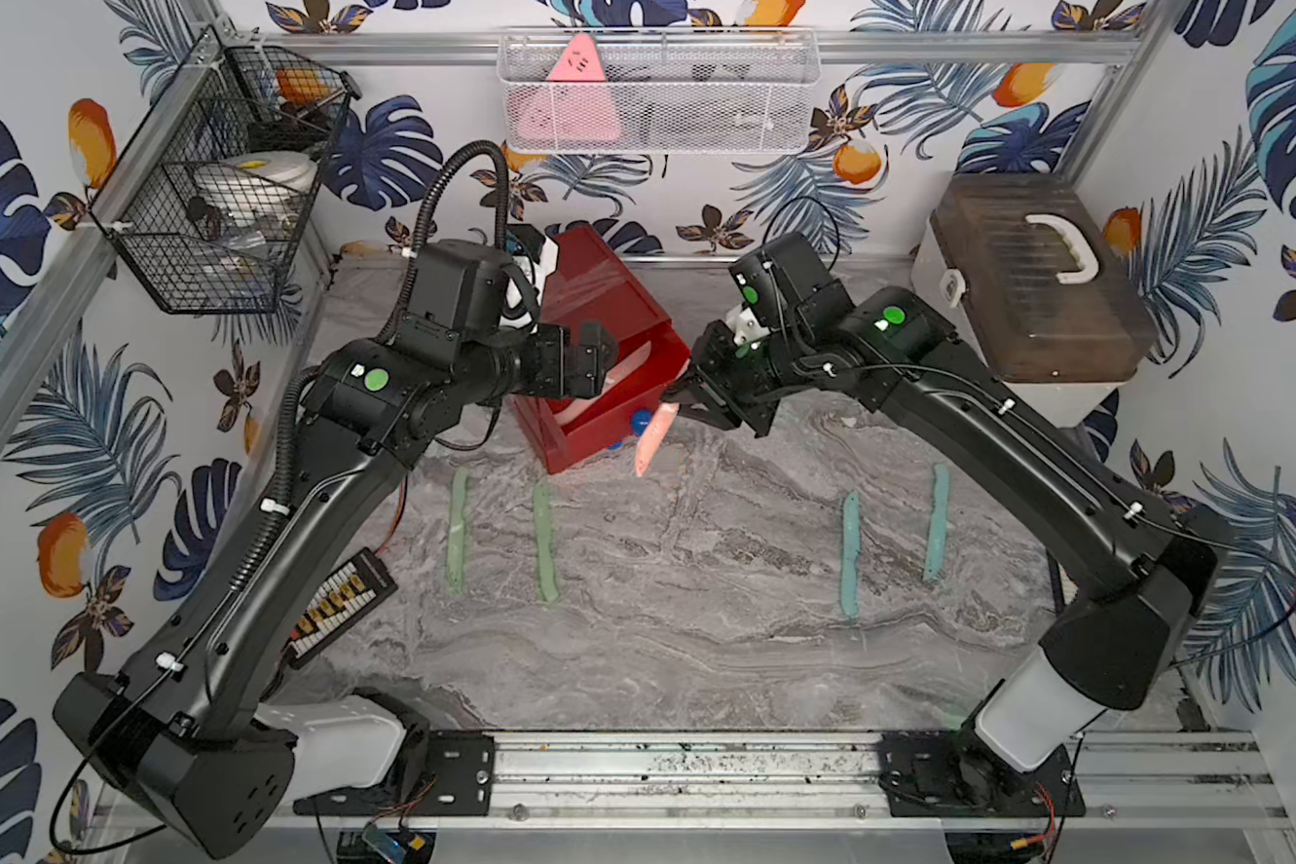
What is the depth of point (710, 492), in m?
0.975
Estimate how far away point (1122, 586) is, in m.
0.438
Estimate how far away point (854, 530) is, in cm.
93.9
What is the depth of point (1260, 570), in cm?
77.5
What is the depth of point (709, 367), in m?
0.642
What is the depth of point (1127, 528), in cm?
44.2
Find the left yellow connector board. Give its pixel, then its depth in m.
(381, 583), 0.876 m
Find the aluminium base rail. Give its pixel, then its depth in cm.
(543, 780), 77.2 cm
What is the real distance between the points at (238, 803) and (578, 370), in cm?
36.9
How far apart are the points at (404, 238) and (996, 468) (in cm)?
104.2
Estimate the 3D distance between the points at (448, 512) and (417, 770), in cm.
32.4
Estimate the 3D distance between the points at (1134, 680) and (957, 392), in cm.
20.2
